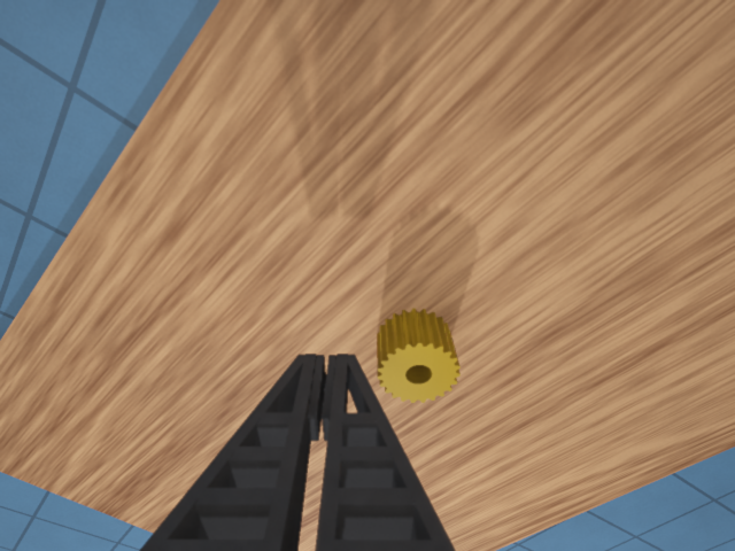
fingertips to the gear at <412, 348> = 22 mm
lateral correction for pixel <317, 452> = left: 8 mm
fingertip plane to pixel <642, 230> = 18 mm
left or right from the fingertips to pixel <642, 230> = right
lateral correction for pixel <501, 193> = right: 42 mm
